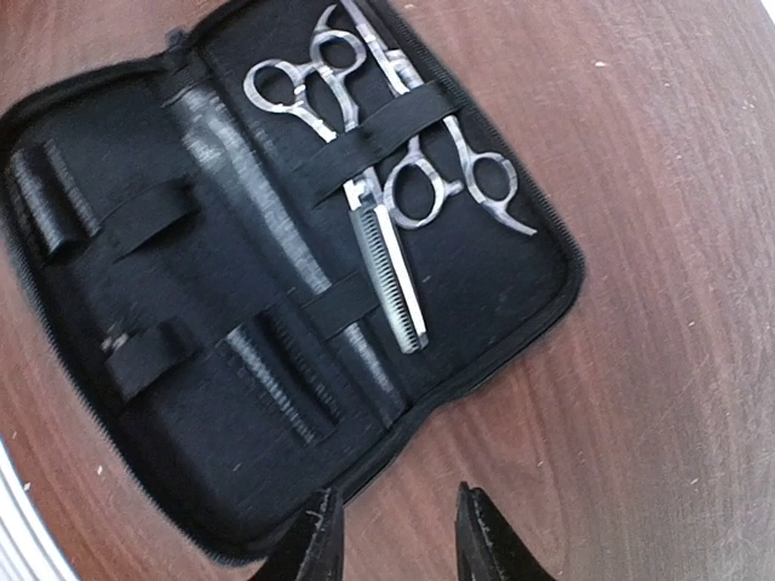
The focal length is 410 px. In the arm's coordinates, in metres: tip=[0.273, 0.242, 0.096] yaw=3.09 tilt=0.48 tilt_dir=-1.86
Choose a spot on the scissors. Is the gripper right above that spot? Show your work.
Scissors: at (394, 285)
Spot straight below the gripper: (378, 427)
Gap right in the image ~ 0.008 m
Gap up in the image ~ 0.059 m
Image right, in the arm's axes = (cos(yaw), sin(yaw)) = (cos(3.09), sin(3.09)) = (-0.999, 0.052)
Image up, in the arm's axes = (-sin(yaw), cos(yaw)) = (-0.052, -0.999)
Move = gap right * image right + gap up * image up = 0.008 * (-0.999, 0.052) + 0.059 * (-0.052, -0.999) = (-0.011, -0.059) m
Target = tip + move = (0.273, 0.242) + (-0.011, -0.059) = (0.262, 0.183) m
Distance to move = sqrt((-0.011)**2 + (-0.059)**2) = 0.060 m
Lined up (within 0.02 m)? 0.060 >= 0.02, so no
